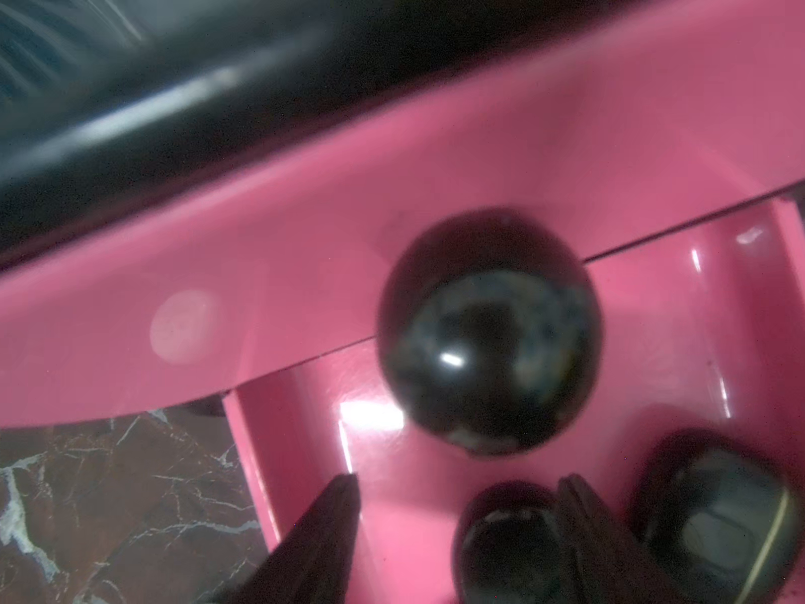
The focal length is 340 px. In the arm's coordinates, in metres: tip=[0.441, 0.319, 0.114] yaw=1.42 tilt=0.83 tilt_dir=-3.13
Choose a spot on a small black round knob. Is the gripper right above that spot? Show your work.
Small black round knob: pixel (508, 535)
Spot straight below the gripper: (472, 475)
Offset right in the picture ≈ 0.012 m
Offset up in the picture ≈ -0.015 m
Picture right, in the arm's axes = (cos(yaw), sin(yaw)) = (cos(1.42), sin(1.42)) = (0.150, 0.989)
Picture up, in the arm's axes = (-sin(yaw), cos(yaw)) = (-0.989, 0.150)
Move = offset right · picture right + offset up · picture up = 0.012 · (0.150, 0.989) + (-0.015) · (-0.989, 0.150) = (0.017, 0.010) m
Target = tip + move = (0.441, 0.319) + (0.017, 0.010) = (0.458, 0.329) m
Length of the move = √(0.017² + 0.010²) = 0.01972 m
Lined up (within 0.02 m)? 0.01972 < 0.02, so yes
